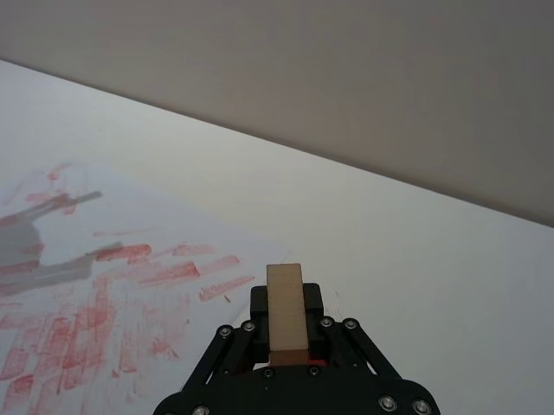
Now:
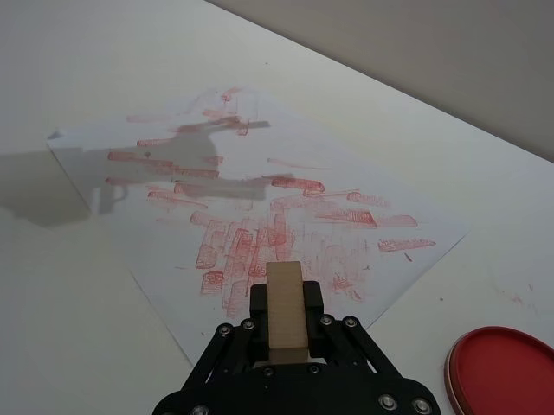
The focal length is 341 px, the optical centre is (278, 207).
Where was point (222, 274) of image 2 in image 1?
[31, 377]
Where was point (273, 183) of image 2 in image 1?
[97, 258]
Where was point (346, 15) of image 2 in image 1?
[171, 70]
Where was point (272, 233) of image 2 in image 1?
[92, 313]
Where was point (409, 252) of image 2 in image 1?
[229, 293]
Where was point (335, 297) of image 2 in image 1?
[154, 363]
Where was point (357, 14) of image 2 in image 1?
[180, 67]
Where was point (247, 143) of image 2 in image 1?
[73, 221]
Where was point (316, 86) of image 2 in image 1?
[151, 142]
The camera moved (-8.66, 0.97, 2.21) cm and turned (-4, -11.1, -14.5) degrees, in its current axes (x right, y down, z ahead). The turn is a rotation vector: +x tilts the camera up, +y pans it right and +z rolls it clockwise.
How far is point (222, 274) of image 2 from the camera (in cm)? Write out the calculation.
Match in image 1: (31, 377)
Lens distortion: small
With the camera's turn undone = (31, 377) rotated by (4, 11.1, 14.5) degrees = (98, 281)
Shift in x = 98 − 222 = -124 px
Pixels from centre = 98 − 278 = -180 px
Depth = (focal length × move right − pixels from centre × move ahead) ÷ shift = (341 × (-8.66) − (-180) × 2.21) ÷ (-124) = (-2953.06 − (-397.8)) ÷ (-124) = -2555.26 ÷ (-124) = 20.6 cm
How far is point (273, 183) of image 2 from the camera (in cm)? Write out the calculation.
Match in image 1: (97, 258)
Lens distortion: small
With the camera's turn undone = (97, 258) rotated by (4, 11.1, 14.5) degrees = (171, 196)
Shift in x = 171 − 273 = -102 px
Pixels from centre = 171 − 278 = -107 px
Depth = (focal length × move right − pixels from centre × move ahead) ÷ shift = (341 × (-8.66) − (-107) × 2.21) ÷ (-102) = (-2953.06 − (-236.47)) ÷ (-102) = -2716.59 ÷ (-102) = 26.6 cm
